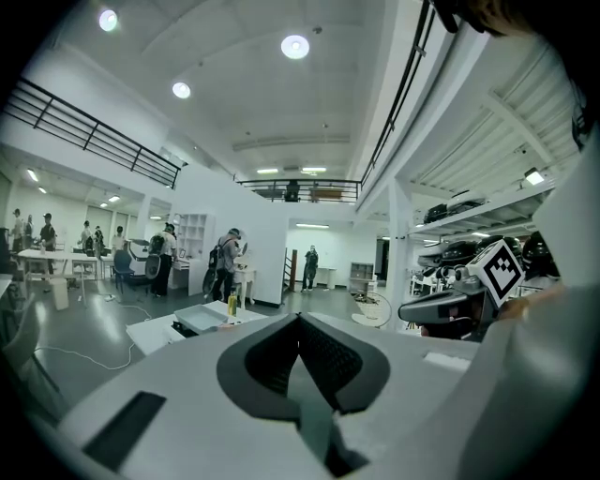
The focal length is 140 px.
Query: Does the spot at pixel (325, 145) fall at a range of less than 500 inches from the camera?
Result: Yes
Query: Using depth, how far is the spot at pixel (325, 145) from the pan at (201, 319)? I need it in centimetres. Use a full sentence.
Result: The 3D distance between the spot at pixel (325, 145) and the pan at (201, 319) comes to 698.3 centimetres.
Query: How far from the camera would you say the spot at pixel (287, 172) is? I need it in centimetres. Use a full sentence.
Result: The distance between the lens and the spot at pixel (287, 172) is 729.2 centimetres.
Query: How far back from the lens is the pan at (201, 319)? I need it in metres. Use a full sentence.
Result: In camera coordinates, the pan at (201, 319) has a depth of 0.528 metres.
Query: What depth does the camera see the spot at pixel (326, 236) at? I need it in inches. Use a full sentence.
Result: The spot at pixel (326, 236) lies at roughly 206.6 inches from the camera.
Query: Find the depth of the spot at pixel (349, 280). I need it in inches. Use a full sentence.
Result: The range from the camera to the spot at pixel (349, 280) is 196.4 inches.
